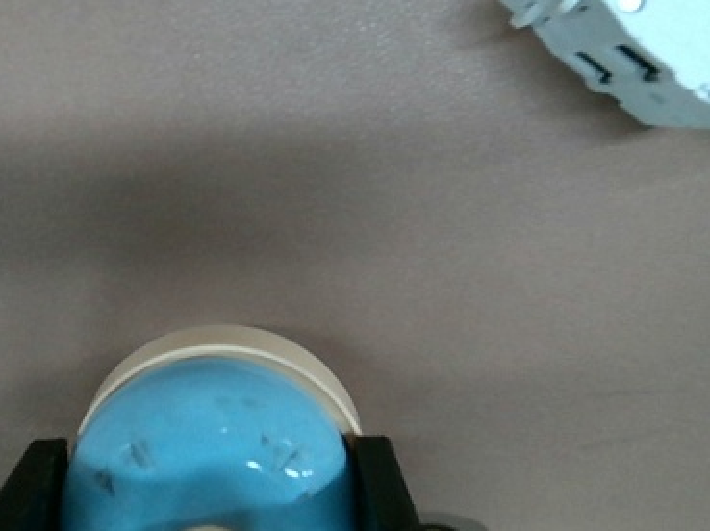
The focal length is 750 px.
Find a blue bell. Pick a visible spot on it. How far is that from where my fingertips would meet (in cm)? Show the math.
Where the fingertips would meet: at (209, 470), depth ≈ 16.4 cm
Blue bell: at (208, 510), depth ≈ 12.5 cm
Ahead = object depth - fingertip depth = 12.5 - 16.4 = -3.9 cm
Right of the fingertips ≈ 0.2 cm
Down from the fingertips ≈ -0.7 cm
Distance = √(ahead² + right² + down²) = √((-3.9)² + 0.2² + (-0.7)²) = 4.0 cm
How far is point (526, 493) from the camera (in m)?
0.164
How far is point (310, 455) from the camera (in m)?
0.132
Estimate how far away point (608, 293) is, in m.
0.159
